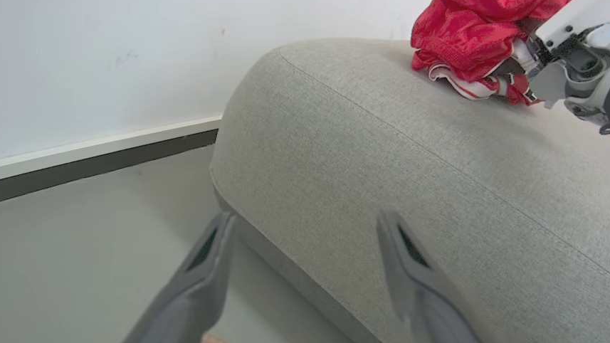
Which is further off, the seat @ x=447, y=158 or the surface at x=144, y=13? Return JSON. Answer: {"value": "surface at x=144, y=13"}
Determine whether the surface at x=150, y=65 or the surface at x=26, y=255 is closer to the camera. Return JSON. Answer: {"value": "surface at x=26, y=255"}
Guess how far the surface at x=309, y=7 is from the lens. (in cm) Round it. Return JSON. Answer: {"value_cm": 80}
Say which is more distant from the camera: the surface at x=50, y=184 or the surface at x=213, y=78. Return JSON. Answer: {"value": "surface at x=213, y=78"}
What is the Euclidean distance between the seat @ x=447, y=158 and the surface at x=144, y=13, in cm? Round it. Return JSON. Answer: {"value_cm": 47}
How much distance separates the camera from the surface at x=76, y=222, in cm? Round it. Return JSON. Answer: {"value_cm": 52}
